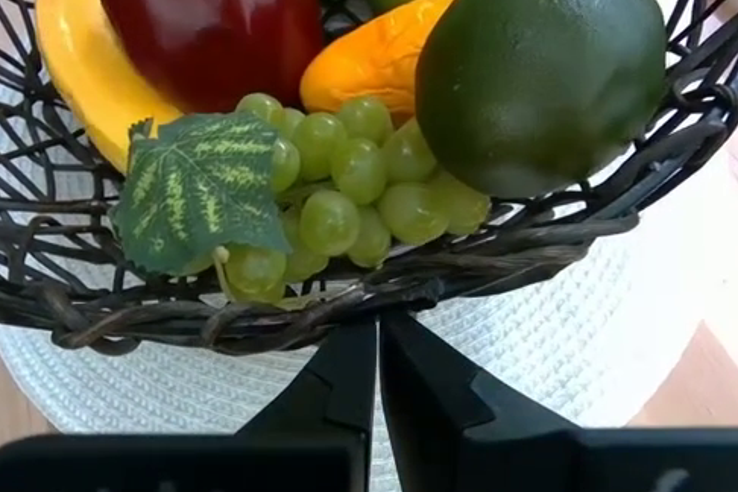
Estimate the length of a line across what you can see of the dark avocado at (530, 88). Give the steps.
True size: about 6.4 cm
Edges: (416, 88), (667, 88)
Size in pixels = 667 - 416 = 251 px
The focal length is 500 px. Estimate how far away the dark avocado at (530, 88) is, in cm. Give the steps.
Depth = focal length * true size / size in pixels = 500 * 6.4 / 251 = 12.7 cm
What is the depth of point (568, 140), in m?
0.126
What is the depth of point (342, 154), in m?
0.156
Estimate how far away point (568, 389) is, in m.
0.189
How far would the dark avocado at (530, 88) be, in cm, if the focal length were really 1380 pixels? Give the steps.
Depth = focal length * true size / size in pixels = 1380 * 6.4 / 251 = 35.2 cm
